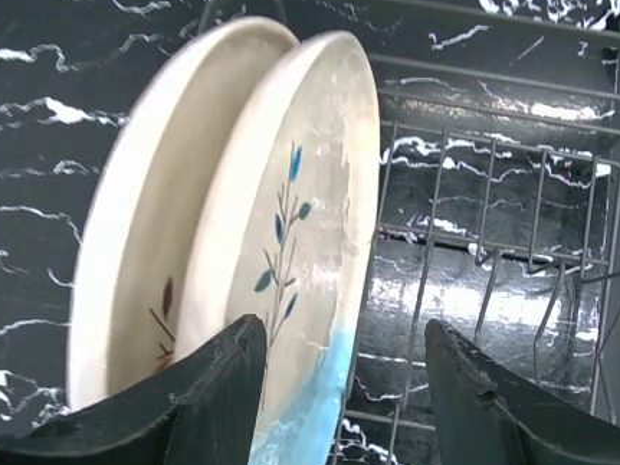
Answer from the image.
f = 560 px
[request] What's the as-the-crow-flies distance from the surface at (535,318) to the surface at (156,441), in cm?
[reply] 30
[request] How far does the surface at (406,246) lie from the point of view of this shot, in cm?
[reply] 35
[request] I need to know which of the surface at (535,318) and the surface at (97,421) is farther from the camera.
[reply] surface at (535,318)
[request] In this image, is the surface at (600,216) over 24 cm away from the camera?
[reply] Yep
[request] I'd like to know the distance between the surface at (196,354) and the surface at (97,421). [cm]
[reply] 3
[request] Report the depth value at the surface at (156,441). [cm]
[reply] 7
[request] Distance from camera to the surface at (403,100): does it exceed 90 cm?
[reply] Nope
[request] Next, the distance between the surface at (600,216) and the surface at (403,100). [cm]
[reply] 14
